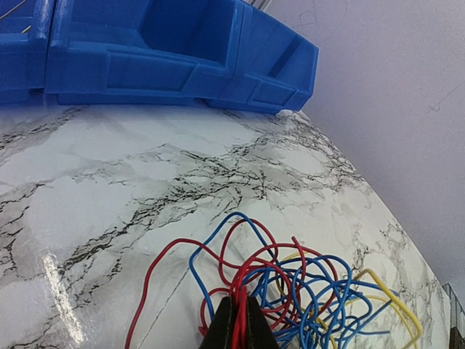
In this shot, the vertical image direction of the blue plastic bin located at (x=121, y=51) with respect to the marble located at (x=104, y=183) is up.
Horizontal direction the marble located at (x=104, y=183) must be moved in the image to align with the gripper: right.
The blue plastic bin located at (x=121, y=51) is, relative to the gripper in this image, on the left.
